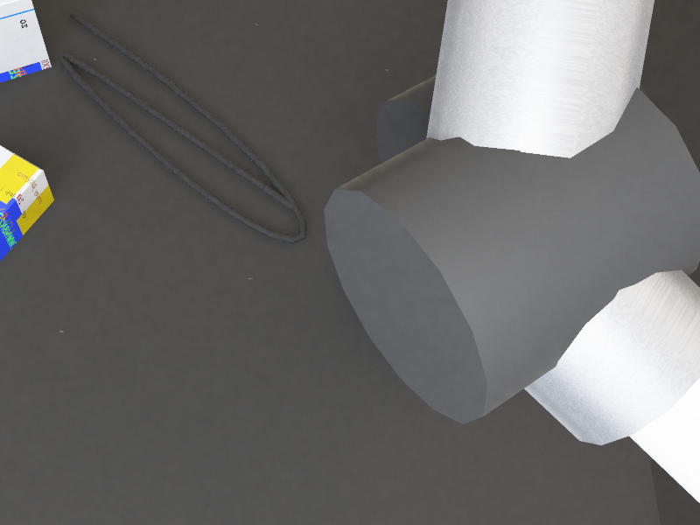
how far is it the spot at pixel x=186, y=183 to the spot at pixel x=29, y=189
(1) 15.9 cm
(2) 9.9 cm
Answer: (2) 9.9 cm
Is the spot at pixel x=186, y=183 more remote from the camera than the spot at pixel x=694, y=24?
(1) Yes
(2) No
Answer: (2) No
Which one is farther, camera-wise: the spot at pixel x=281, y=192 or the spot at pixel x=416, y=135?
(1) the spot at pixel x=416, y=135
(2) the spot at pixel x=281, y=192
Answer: (2) the spot at pixel x=281, y=192
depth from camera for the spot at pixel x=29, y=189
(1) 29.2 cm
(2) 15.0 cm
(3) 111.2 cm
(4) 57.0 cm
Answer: (4) 57.0 cm
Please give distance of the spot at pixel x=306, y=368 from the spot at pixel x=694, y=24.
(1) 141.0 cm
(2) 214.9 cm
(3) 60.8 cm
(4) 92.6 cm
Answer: (1) 141.0 cm
